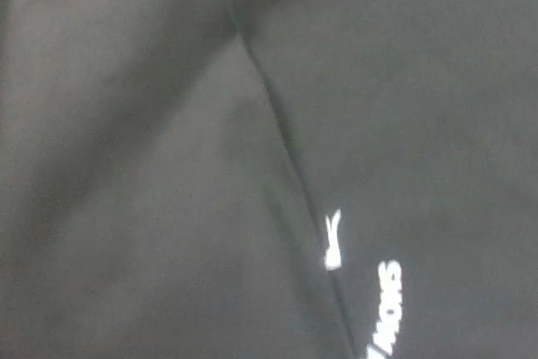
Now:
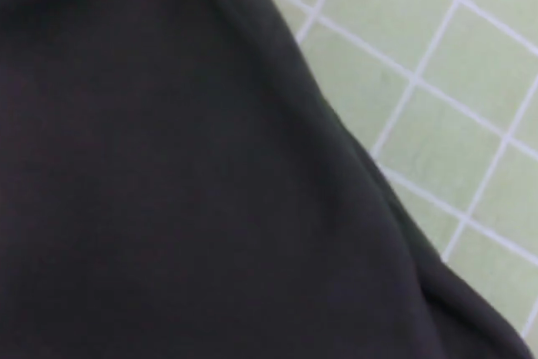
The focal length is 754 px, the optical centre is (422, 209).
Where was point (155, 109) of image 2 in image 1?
out of view
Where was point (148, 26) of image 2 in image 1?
out of view
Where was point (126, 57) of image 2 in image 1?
out of view
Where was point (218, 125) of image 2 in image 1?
out of view
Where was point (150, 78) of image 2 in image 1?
out of view
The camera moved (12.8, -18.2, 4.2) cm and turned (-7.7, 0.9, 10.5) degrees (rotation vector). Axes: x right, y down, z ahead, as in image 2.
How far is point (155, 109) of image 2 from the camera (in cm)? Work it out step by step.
Match in image 1: out of view, so can't triangulate
Depth by eye ≈ 27.4 cm
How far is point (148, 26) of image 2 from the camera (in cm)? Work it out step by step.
Match in image 1: out of view, so can't triangulate
Depth by eye ≈ 27.0 cm
